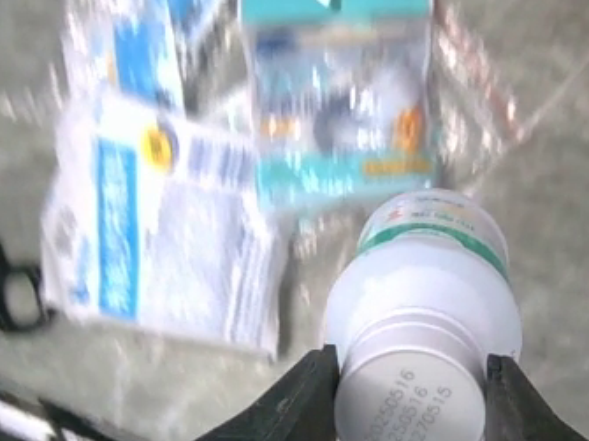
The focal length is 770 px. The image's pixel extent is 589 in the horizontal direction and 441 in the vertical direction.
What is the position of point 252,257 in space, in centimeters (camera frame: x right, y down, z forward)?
(-1.6, 1.6, 32.3)

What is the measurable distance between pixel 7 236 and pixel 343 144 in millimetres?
166

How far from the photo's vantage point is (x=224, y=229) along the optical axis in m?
0.324

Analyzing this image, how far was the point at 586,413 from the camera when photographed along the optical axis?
297 mm

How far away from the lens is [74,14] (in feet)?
1.192

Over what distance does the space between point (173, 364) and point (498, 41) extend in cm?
19.8

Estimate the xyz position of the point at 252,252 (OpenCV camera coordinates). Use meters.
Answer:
(-0.016, 0.013, 0.323)

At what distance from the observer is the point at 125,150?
33.0 cm

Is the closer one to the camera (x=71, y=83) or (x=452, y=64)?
(x=452, y=64)

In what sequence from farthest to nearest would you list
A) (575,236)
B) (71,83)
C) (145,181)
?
1. (71,83)
2. (145,181)
3. (575,236)

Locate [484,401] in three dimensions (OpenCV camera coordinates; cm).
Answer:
(3.4, 3.3, 13.4)

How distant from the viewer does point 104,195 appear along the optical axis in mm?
334

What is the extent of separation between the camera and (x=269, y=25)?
12.65 inches

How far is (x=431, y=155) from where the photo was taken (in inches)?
11.97

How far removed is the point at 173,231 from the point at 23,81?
0.339 ft

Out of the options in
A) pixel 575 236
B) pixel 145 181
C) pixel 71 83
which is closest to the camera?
pixel 575 236

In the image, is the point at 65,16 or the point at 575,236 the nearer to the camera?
the point at 575,236

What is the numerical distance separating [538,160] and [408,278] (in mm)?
167

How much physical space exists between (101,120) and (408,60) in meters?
0.127

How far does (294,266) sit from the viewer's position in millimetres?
334

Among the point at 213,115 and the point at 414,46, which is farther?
the point at 213,115

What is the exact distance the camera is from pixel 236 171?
32.1cm

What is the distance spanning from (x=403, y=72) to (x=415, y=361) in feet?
0.628
